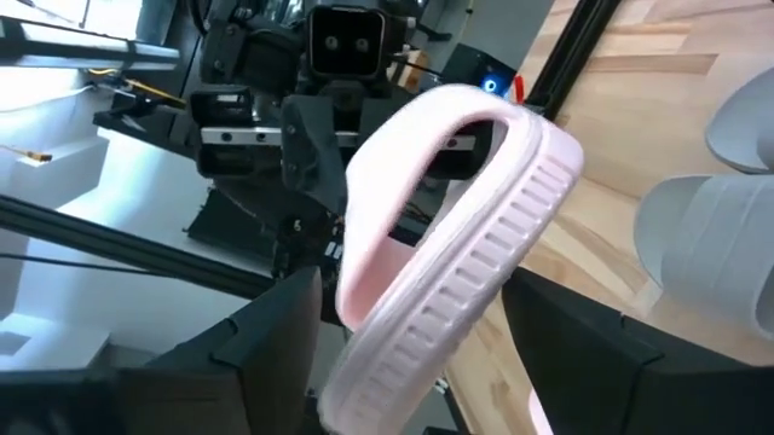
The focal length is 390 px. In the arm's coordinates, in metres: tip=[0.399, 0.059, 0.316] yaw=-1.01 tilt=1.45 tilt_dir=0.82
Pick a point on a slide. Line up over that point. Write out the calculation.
Slide: pixel (448, 243)
Where the gripper would land: right of the picture
Offset right in the picture ≈ 0.019 m (measured in the arm's xy plane; from this camera angle, the point appears left of the landing spot)
Offset up in the picture ≈ -0.005 m
Picture right, in the arm's axes = (cos(yaw), sin(yaw)) = (cos(-1.01), sin(-1.01)) = (0.532, -0.847)
Picture up, in the arm's axes = (-sin(yaw), cos(yaw)) = (0.847, 0.532)
Move = offset right × picture right + offset up × picture up = 0.019 × (0.532, -0.847) + (-0.005) × (0.847, 0.532) = (0.006, -0.019) m
Goal = tip + move = (0.399, 0.059) + (0.006, -0.019) = (0.405, 0.040) m
Distance to move = √(0.006² + (-0.019)²) = 0.01992 m
Already lined up (within 0.02 m)? 0.01992 < 0.02, so yes
